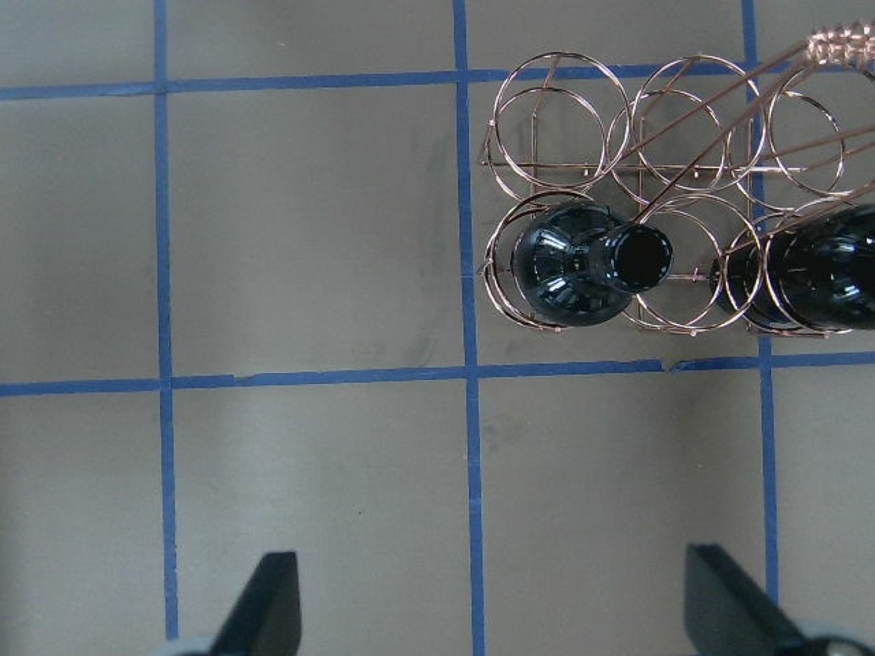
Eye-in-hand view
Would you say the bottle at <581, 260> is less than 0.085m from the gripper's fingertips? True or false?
False

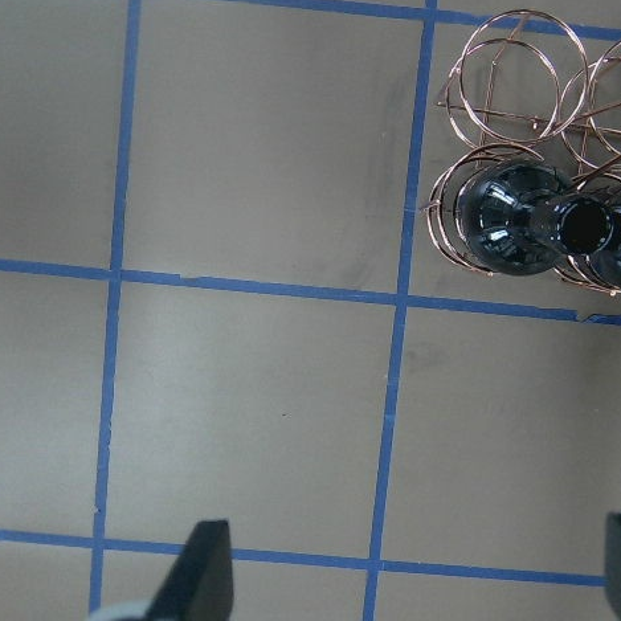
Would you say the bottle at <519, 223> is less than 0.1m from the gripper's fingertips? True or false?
False

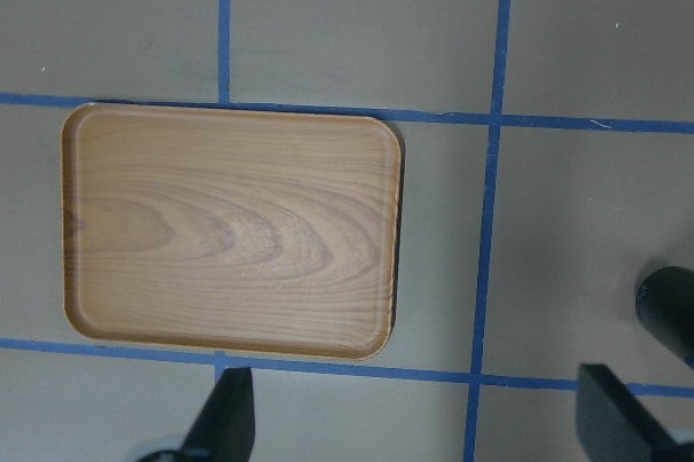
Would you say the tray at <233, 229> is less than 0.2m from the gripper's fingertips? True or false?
False

